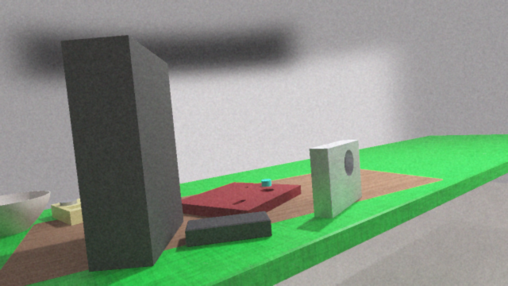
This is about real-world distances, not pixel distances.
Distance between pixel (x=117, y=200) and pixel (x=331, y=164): 26.8 centimeters
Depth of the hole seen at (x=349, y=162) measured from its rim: 1.3 centimeters
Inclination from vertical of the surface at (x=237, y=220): 88 deg
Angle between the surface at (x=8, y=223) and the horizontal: 52 deg
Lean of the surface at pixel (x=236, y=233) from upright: 0 deg
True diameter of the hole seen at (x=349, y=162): 4.0 centimeters
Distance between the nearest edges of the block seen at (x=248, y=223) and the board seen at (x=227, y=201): 2.6 centimeters
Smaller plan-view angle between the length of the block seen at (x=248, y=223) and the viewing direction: 83 deg
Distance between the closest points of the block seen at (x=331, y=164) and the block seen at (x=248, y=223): 7.2 centimeters
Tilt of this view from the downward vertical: 86 deg
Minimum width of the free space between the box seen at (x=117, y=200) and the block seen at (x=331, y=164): 19.0 centimeters
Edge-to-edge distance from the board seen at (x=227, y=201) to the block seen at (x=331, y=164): 7.6 centimeters
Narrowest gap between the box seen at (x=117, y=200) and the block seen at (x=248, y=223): 2.1 centimeters
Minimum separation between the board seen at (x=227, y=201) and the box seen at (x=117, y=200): 3.3 centimeters
